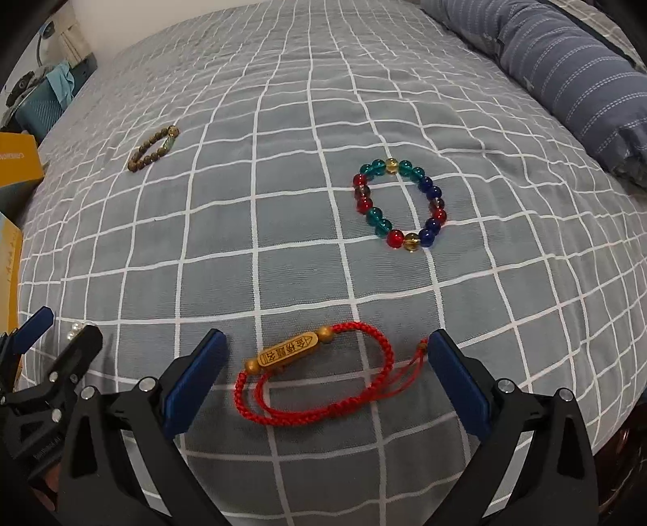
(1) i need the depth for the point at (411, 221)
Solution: 15 cm
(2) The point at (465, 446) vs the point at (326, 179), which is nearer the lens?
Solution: the point at (465, 446)
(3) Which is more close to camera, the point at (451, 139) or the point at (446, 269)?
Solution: the point at (446, 269)
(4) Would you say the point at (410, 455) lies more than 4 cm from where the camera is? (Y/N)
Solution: Y
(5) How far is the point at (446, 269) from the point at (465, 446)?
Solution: 10 cm
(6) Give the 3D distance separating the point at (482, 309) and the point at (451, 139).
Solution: 15 cm
